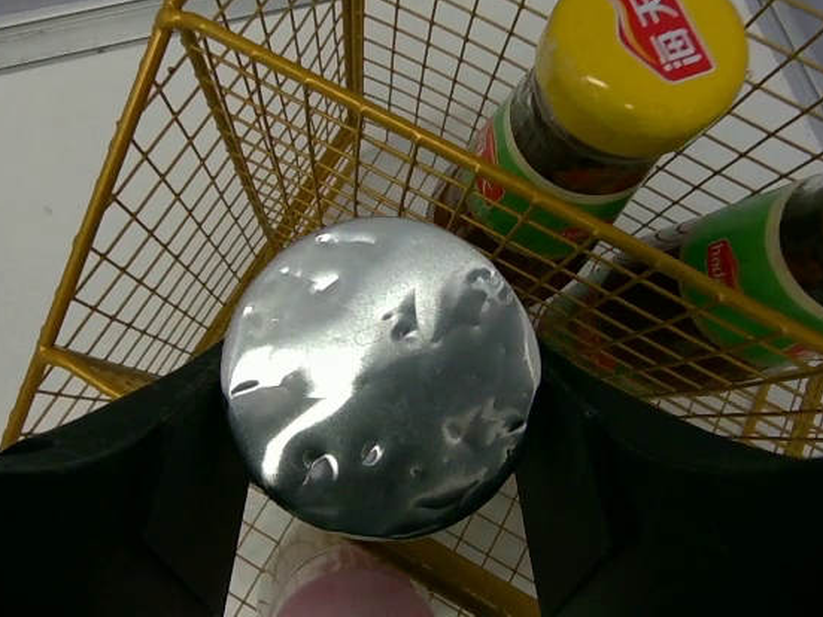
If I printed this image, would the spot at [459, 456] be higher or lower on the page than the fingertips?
Lower.
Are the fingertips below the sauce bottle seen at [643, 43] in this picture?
Yes.
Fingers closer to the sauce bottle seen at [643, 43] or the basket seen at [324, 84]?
The basket.
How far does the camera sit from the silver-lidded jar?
3.8 in.
